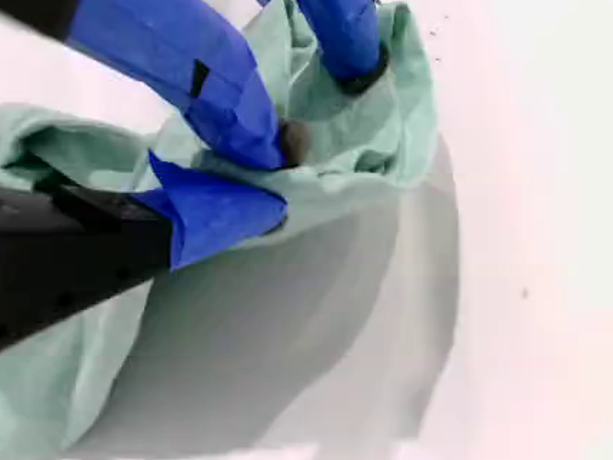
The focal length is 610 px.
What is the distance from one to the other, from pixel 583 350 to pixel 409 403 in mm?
48

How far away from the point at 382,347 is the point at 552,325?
1.86 inches

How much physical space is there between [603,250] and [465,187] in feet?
0.148

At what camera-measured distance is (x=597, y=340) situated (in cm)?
15.4

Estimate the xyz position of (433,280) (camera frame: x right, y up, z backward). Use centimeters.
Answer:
(3.8, -1.6, -18.0)

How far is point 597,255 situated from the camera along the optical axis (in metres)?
0.162

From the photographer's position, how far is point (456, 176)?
192 mm

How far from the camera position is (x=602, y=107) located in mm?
181

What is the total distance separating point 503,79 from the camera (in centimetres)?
20.2

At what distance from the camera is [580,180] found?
0.570 feet

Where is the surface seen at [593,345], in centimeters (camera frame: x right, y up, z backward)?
(7.2, -3.2, -15.4)

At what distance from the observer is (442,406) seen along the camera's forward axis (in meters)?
0.164

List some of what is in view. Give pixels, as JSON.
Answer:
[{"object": "shirt", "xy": [326, 193]}]

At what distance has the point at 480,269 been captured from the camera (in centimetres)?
17.5

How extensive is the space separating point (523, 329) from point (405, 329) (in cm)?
3.3
